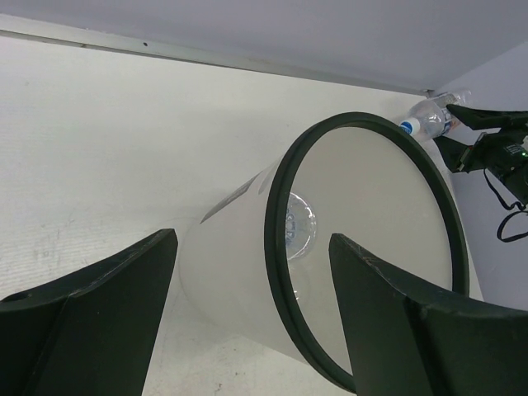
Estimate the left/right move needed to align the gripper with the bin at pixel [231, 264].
Left by 1.9 cm.
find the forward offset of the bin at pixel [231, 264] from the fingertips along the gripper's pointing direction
3.7 cm.
